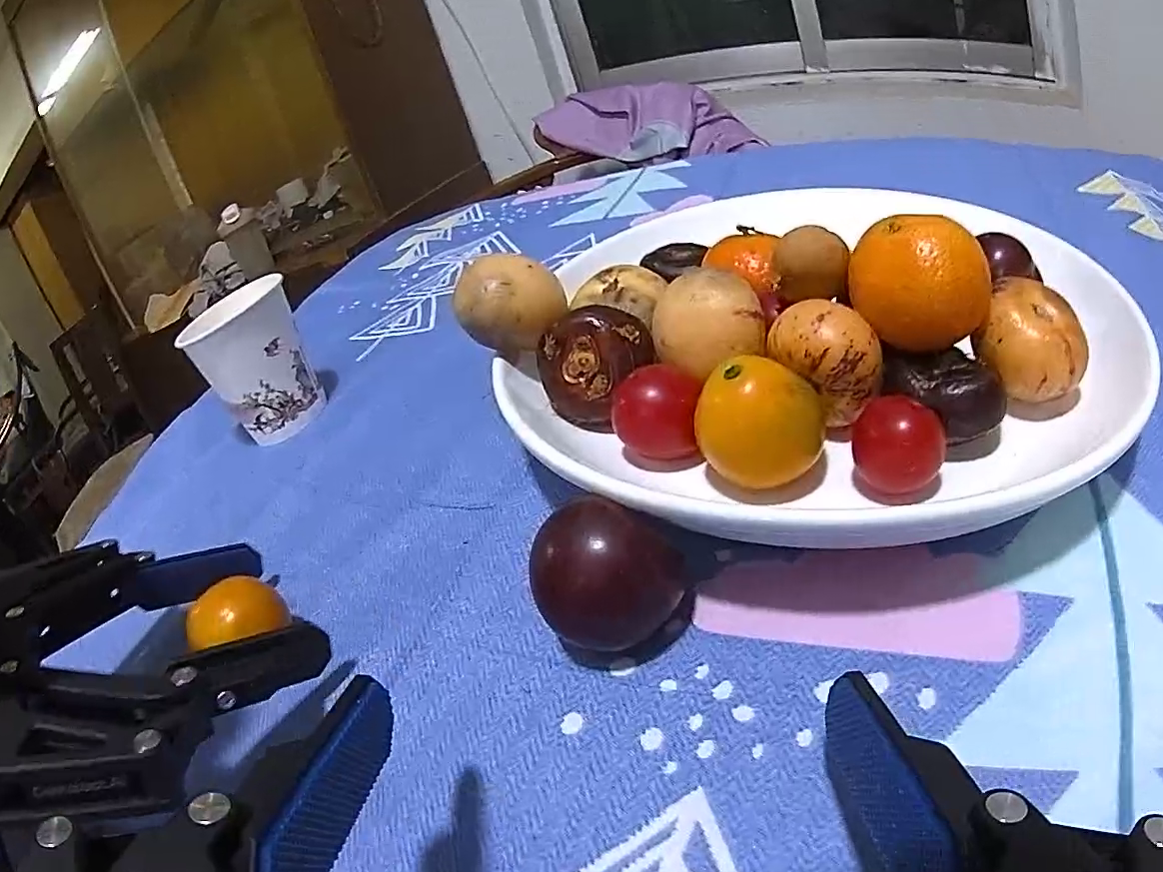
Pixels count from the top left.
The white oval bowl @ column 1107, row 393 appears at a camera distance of 15.4 cm.
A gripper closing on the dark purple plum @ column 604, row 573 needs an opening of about 3.7 cm.
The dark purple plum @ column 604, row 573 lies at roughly 14.5 cm from the camera.
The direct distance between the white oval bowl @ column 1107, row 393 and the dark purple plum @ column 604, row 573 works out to 17.7 cm.
